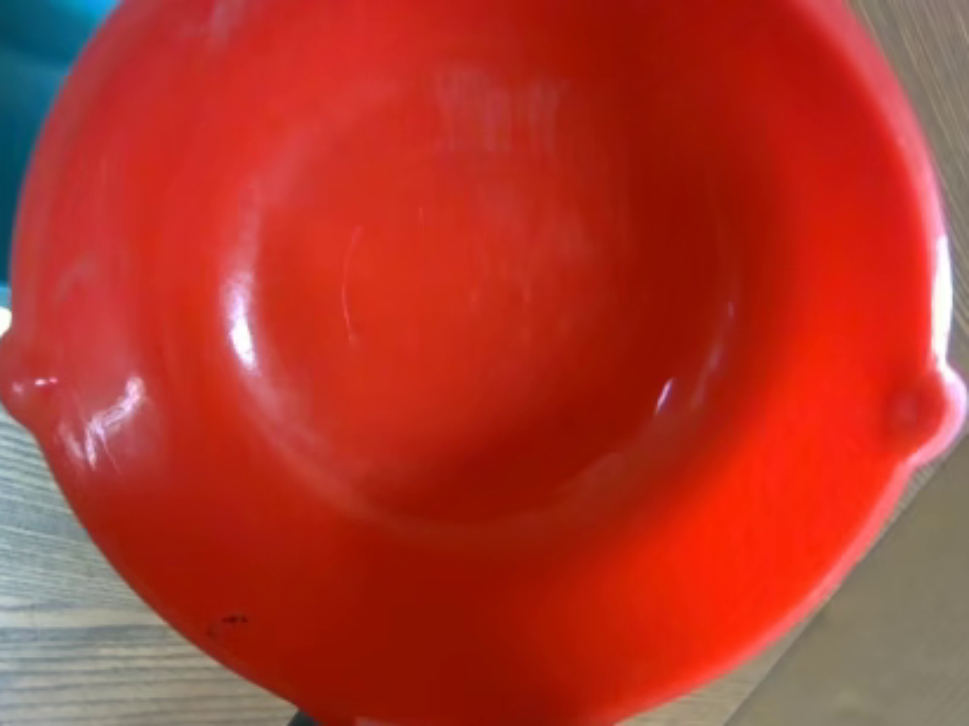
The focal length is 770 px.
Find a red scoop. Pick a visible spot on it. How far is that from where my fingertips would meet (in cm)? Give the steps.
Where the fingertips would meet: pixel (459, 697), depth ≈ 9.5 cm
Red scoop: pixel (477, 380), depth ≈ 9.7 cm
Forward = object depth - fingertip depth = 9.7 - 9.5 = 0.2 cm
Right of the fingertips ≈ 0.2 cm
Down from the fingertips ≈ -3.9 cm
Straight-line distance = √(forward² + right² + down²) = √(0.2² + 0.2² + (-3.9)²) = 3.9 cm
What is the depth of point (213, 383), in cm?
9.2
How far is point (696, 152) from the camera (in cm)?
8.4
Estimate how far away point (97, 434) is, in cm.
8.3
